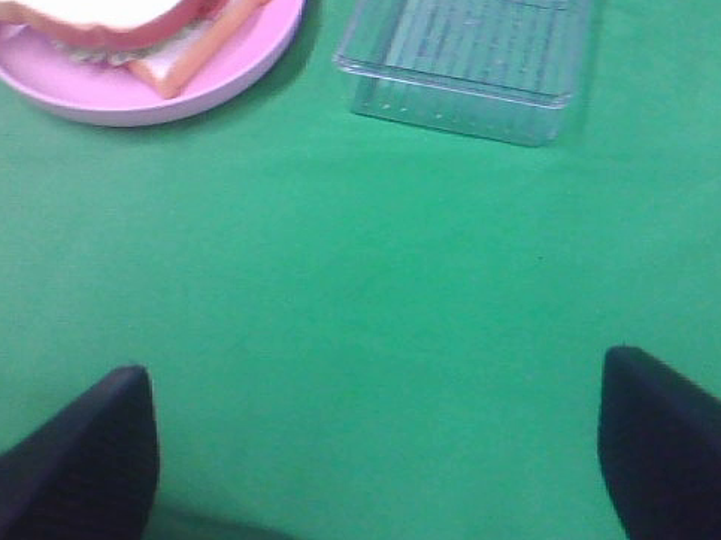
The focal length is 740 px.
> Tell me how far it is between point [347, 461] and point [190, 126]. I need it in inches.
8.7 inches
> Tell me how far it is between point [105, 93] and point [351, 202]. I need it in inches.
6.7 inches
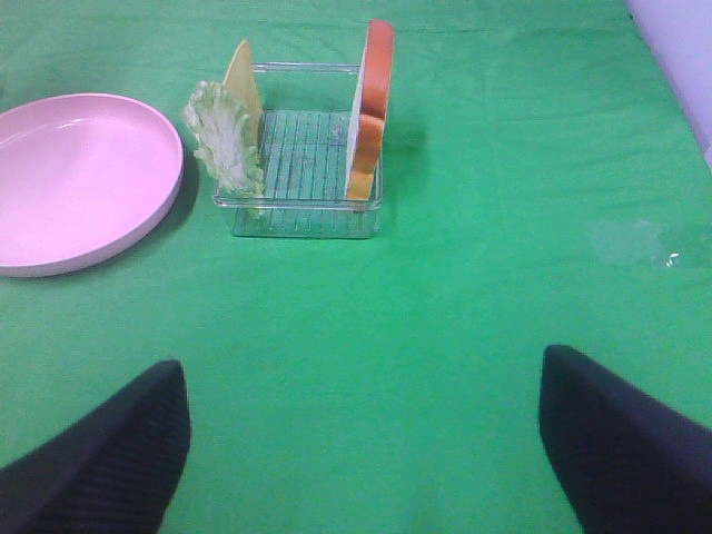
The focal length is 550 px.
> Tell me how far it is between point [105, 165] and point [33, 358]. I need it in inches.
7.5 inches
> Tell me how far it is between point [439, 443] and point [510, 313]. I need it in inches.
4.6 inches
